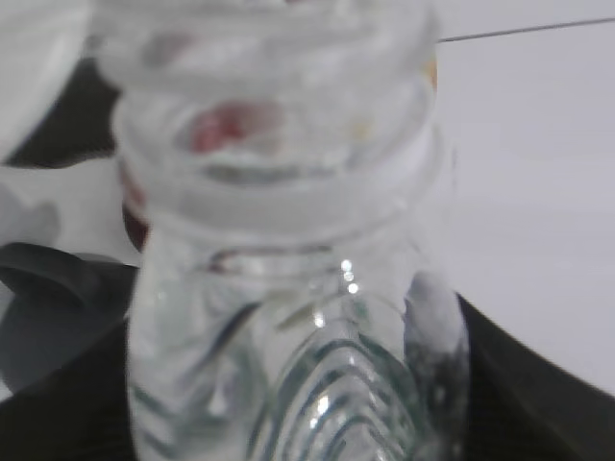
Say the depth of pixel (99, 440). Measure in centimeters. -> Maybe 6.4 centimeters.
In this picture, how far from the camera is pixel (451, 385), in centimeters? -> Looks like 9.4 centimeters.
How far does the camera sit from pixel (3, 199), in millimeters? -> Looks like 262 millimeters.
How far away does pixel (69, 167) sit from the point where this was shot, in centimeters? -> The camera is 30.6 centimeters from pixel (69, 167).
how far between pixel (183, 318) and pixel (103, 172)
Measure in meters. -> It comes to 0.257 meters.
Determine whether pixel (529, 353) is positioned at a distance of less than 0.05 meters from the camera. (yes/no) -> No
